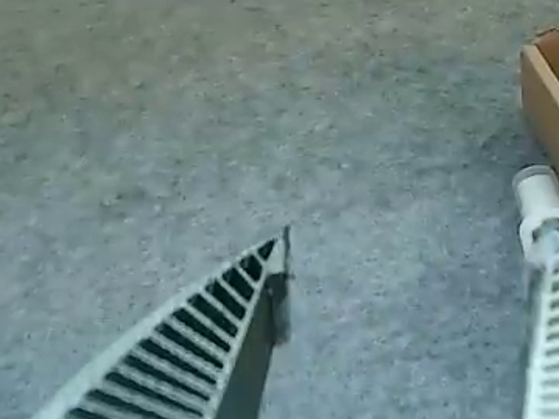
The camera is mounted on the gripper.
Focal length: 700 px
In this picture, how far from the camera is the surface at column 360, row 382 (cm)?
25.2 cm
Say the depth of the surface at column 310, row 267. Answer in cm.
28.4 cm
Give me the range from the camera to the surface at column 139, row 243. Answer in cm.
30.9 cm
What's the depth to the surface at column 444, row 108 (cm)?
31.9 cm
